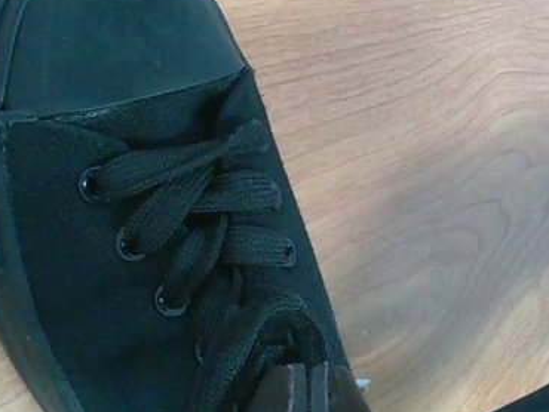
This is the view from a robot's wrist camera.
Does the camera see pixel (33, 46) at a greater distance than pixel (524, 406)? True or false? False.
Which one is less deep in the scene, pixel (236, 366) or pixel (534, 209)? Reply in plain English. I'd say pixel (236, 366).
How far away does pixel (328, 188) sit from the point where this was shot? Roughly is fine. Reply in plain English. Roughly 234 millimetres.
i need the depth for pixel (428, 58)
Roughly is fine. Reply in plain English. I'd say 284 millimetres.
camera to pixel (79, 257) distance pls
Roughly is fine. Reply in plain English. Around 141 millimetres.
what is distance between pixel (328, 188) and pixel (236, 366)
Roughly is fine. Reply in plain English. Approximately 110 millimetres.
